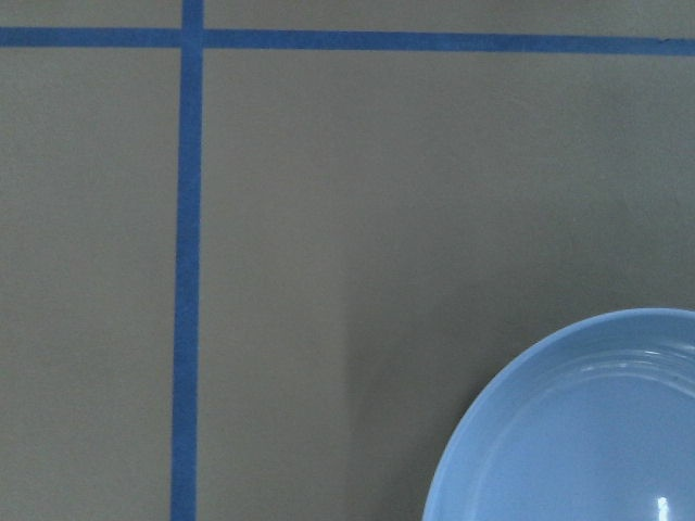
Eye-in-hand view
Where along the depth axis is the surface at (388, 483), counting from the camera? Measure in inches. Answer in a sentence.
The camera sees the surface at (388, 483) at a depth of 8.3 inches.

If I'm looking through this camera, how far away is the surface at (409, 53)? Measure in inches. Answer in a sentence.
The range from the camera to the surface at (409, 53) is 9.5 inches.

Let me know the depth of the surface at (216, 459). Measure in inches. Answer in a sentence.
The distance between the lens and the surface at (216, 459) is 8.1 inches.

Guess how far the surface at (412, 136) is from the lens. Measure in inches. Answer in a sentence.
The surface at (412, 136) is at a depth of 9.2 inches.

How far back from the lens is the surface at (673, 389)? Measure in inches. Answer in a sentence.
The surface at (673, 389) has a depth from the camera of 8.7 inches.

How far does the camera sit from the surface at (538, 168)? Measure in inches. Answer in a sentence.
From where the picture was taken, the surface at (538, 168) is about 9.4 inches away.

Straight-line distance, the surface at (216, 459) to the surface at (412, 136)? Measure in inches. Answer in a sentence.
The Euclidean distance from the surface at (216, 459) to the surface at (412, 136) measures 6.5 inches.

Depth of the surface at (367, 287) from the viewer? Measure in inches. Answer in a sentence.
Seen from the camera, the surface at (367, 287) lies at a depth of 8.8 inches.

